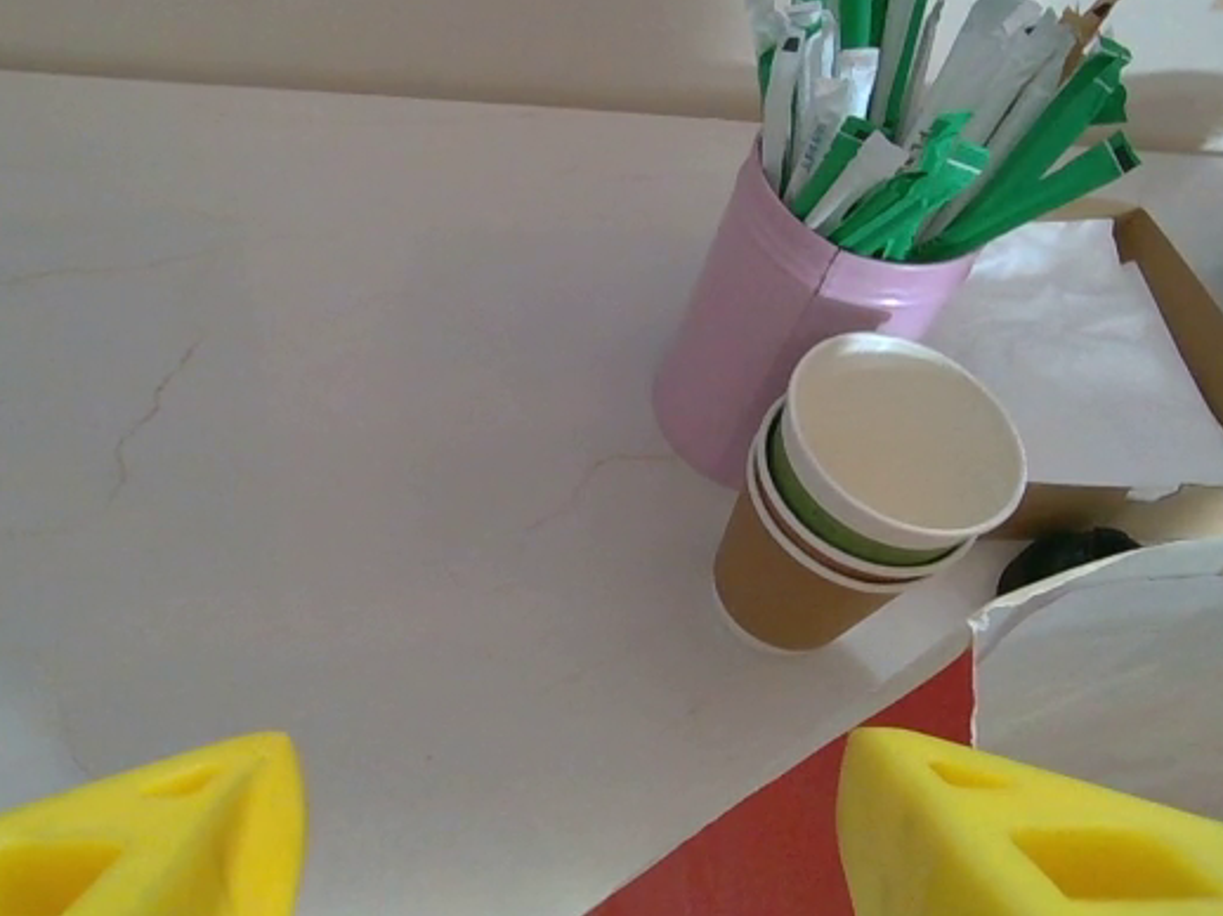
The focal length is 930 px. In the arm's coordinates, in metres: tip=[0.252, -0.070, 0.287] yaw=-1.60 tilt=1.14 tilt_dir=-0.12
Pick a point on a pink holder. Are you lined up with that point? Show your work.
Pink holder: pixel (777, 291)
Where the gripper would land, going straight down: below the picture
Error right in the picture ≈ 0.114 m
Error up in the picture ≈ 0.245 m
Picture right, in the arm's axes = (cos(yaw), sin(yaw)) = (cos(-1.60), sin(-1.60)) = (-0.029, -1.000)
Picture up, in the arm's axes = (-sin(yaw), cos(yaw)) = (1.000, -0.029)
Move = error right × picture right + error up × picture up = 0.114 × (-0.029, -1.000) + 0.245 × (1.000, -0.029) = (0.242, -0.121) m
Target = tip + move = (0.252, -0.070) + (0.242, -0.121) = (0.494, -0.191) m
Distance to move = √(0.242² + (-0.121)²) = 0.271 m
Lined up (within 0.02 m)? 0.271 ≥ 0.02, so no
